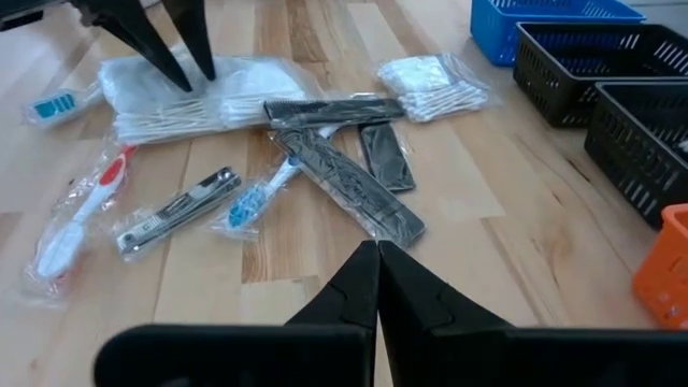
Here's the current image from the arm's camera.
Reaching the toothbrush seen at <56, 261> means the fingers travel 0.171 metres to the left, 0.047 metres down and 0.072 metres forward.
